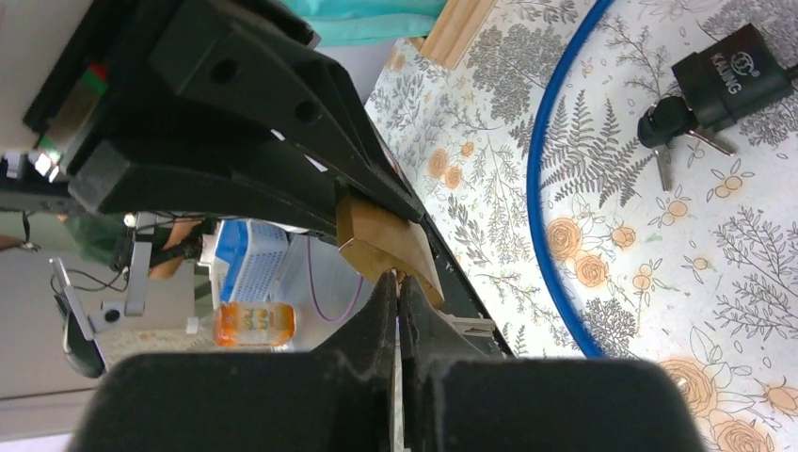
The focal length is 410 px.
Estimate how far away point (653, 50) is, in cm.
32.8
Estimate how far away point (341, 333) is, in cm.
8.8
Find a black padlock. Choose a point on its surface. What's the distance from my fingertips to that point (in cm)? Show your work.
Where the fingertips would meet: pixel (400, 280), depth ≈ 14.9 cm
Black padlock: pixel (732, 79), depth ≈ 26.0 cm
Ahead = object depth − fingertip depth = 26.0 − 14.9 = 11.1 cm
Right of the fingertips ≈ 21.4 cm
Down from the fingertips ≈ -11.6 cm
Total distance = √(ahead² + right² + down²) = √(11.1² + 21.4² + (-11.6)²) = 26.8 cm
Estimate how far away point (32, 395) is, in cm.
173.5
